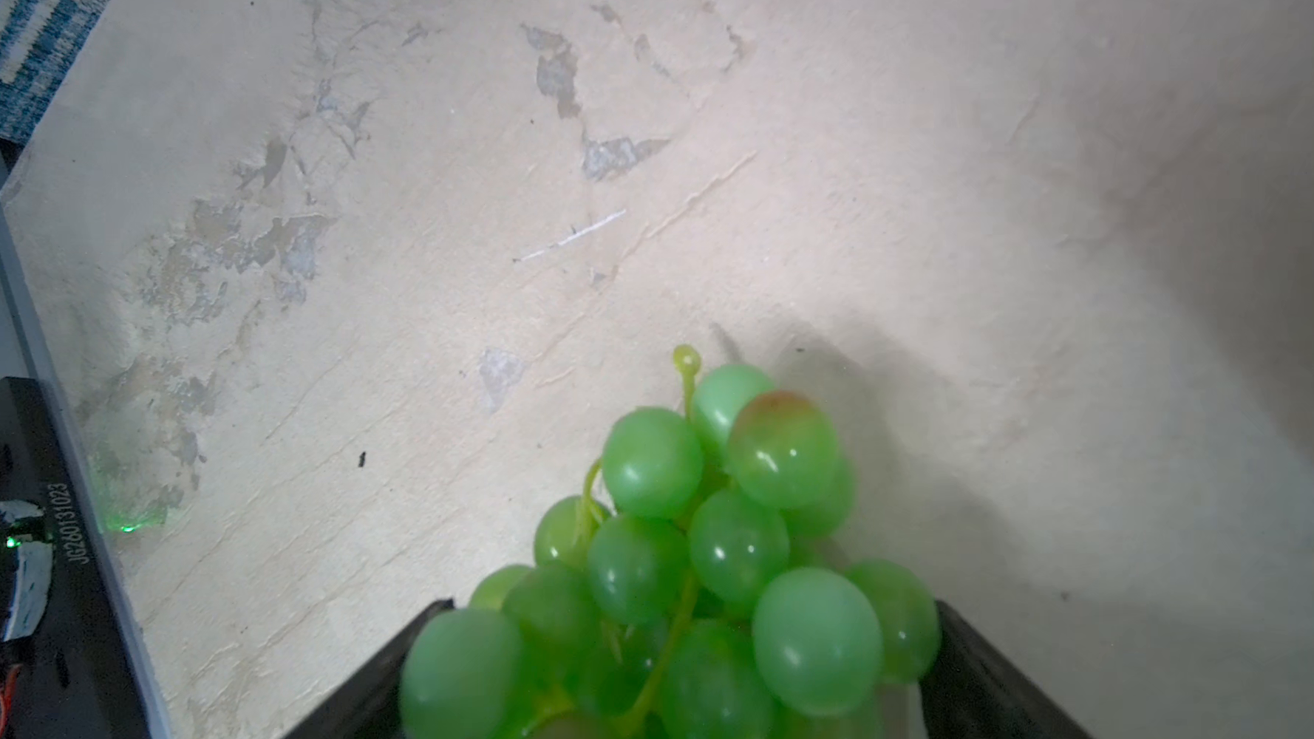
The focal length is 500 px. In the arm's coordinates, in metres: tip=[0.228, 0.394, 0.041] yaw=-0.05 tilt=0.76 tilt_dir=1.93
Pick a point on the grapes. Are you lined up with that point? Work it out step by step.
Grapes: pixel (679, 607)
Spot straight below the gripper: (683, 637)
Error right in the image ≈ 0.005 m
Error up in the image ≈ 0.009 m
Image right, in the arm's axes = (cos(yaw), sin(yaw)) = (cos(-0.05), sin(-0.05)) = (0.999, -0.050)
Image up, in the arm's axes = (-sin(yaw), cos(yaw)) = (0.050, 0.999)
Move = error right × image right + error up × image up = 0.005 × (0.999, -0.050) + 0.009 × (0.050, 0.999) = (0.005, 0.009) m
New position = tip + move = (0.228, 0.394) + (0.005, 0.009) = (0.233, 0.403) m
Distance to move = √(0.005² + 0.009²) = 0.010 m
Lined up (within 0.02 m)? 0.010 < 0.02, so yes
